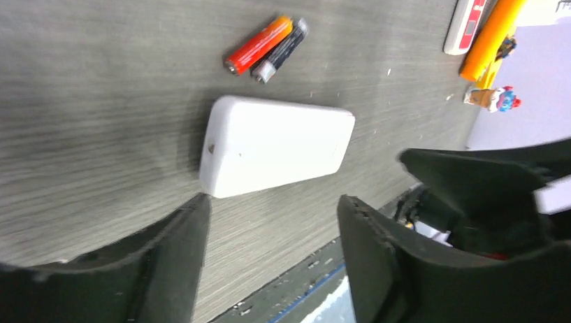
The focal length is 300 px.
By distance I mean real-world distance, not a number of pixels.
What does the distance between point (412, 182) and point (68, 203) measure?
47.6 centimetres

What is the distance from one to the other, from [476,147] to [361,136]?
0.609 metres

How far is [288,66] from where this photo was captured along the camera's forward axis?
7.43 inches

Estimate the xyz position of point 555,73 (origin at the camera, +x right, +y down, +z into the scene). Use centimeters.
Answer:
(55.6, -18.0, 61.7)

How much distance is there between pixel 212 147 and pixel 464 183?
18.1 centimetres

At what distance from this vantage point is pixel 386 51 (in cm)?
26.9

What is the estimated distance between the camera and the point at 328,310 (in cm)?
42.4

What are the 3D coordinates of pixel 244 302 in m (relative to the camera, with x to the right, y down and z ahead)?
(-0.035, 0.122, 0.260)

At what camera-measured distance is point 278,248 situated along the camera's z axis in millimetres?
268

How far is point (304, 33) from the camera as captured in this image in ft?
0.598

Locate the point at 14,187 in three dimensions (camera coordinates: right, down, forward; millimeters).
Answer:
(-101, 9, 111)

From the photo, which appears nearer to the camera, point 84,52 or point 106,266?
point 106,266

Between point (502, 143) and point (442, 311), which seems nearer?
point (442, 311)

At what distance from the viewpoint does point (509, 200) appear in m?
0.214

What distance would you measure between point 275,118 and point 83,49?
0.094 meters

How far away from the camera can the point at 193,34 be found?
0.451 ft

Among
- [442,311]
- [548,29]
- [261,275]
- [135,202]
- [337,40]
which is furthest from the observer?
[548,29]

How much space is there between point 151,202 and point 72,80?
0.225 feet

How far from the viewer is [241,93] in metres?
0.171

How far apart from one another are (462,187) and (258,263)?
0.170 metres

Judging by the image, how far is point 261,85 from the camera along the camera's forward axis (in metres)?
0.179

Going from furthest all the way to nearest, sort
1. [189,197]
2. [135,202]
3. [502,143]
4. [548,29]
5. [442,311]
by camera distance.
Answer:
1. [502,143]
2. [548,29]
3. [189,197]
4. [135,202]
5. [442,311]

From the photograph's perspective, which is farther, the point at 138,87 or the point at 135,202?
the point at 135,202
